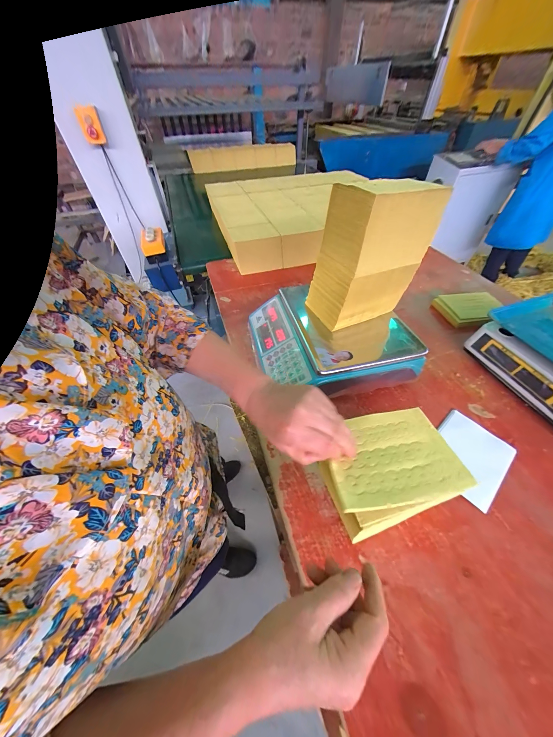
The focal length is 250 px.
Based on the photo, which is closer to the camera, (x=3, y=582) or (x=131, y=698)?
(x=3, y=582)

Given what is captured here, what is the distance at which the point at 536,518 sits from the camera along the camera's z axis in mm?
379

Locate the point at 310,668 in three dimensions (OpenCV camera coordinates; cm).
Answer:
(2.5, 22.2, 18.2)

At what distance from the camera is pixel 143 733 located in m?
0.188

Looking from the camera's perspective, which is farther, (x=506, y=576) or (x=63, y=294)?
(x=506, y=576)

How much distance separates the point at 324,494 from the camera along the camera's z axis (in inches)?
15.84

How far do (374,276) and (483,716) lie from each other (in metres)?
0.571

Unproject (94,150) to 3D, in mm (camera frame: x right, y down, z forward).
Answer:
(-783, -938, 1058)

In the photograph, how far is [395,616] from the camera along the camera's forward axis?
30.9 centimetres

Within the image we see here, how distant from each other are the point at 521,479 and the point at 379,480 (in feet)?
1.092

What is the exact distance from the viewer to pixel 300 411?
263mm

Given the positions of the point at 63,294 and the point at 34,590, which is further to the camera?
the point at 63,294

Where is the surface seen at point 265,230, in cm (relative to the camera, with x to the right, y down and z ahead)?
(-3.6, -45.7, 81.5)

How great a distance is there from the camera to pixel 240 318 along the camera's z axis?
70.0 centimetres

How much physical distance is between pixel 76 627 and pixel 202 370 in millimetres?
253

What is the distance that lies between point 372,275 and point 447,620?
0.506 meters

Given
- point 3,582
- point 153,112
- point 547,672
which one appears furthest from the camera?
point 153,112

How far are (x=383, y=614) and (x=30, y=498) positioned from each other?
0.906 feet

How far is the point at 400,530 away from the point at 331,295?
41.9cm

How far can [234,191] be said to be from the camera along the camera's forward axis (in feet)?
3.524

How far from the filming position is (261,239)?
79.0 cm

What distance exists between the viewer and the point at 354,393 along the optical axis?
20.61 inches

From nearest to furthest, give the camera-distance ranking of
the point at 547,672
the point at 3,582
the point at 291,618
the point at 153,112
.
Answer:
1. the point at 3,582
2. the point at 291,618
3. the point at 547,672
4. the point at 153,112
